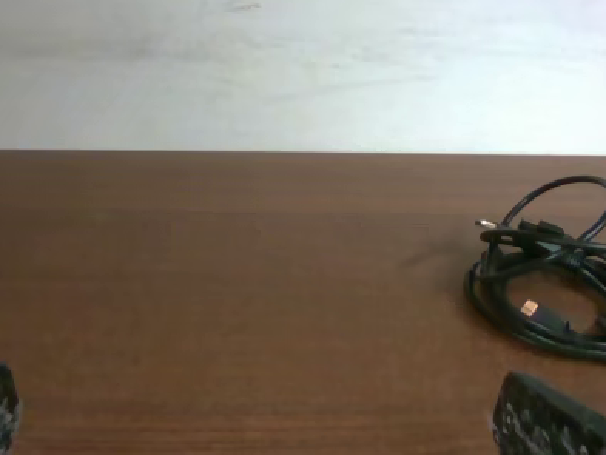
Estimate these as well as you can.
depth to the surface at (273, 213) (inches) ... 19.4
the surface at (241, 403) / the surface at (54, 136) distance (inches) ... 18.3
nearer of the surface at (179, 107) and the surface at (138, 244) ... surface at (138, 244)
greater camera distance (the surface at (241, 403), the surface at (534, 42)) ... surface at (534, 42)
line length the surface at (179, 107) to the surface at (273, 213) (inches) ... 8.0
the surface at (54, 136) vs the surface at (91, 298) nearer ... surface at (91, 298)
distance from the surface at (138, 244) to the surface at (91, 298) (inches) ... 3.0
